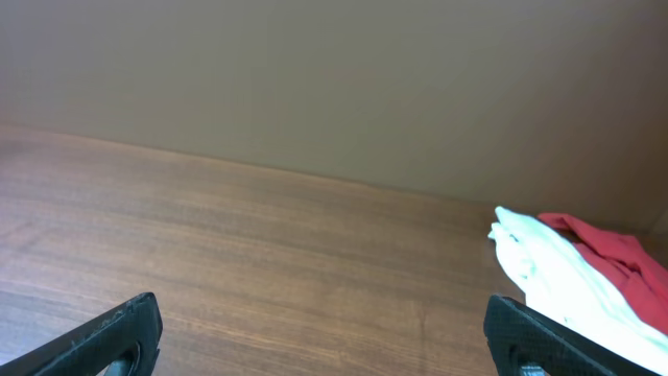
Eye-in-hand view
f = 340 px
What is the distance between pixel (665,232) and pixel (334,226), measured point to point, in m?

I get 0.585m.

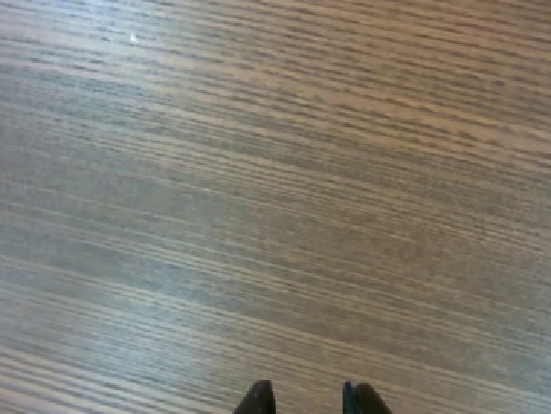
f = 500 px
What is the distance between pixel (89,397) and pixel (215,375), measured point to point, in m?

I get 0.063m.

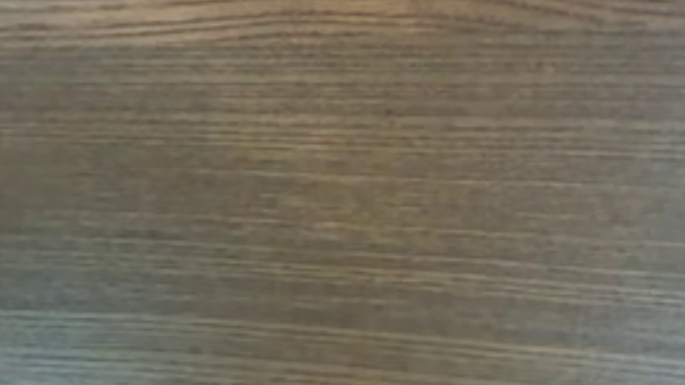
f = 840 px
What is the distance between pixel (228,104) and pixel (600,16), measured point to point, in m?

I get 0.106m.

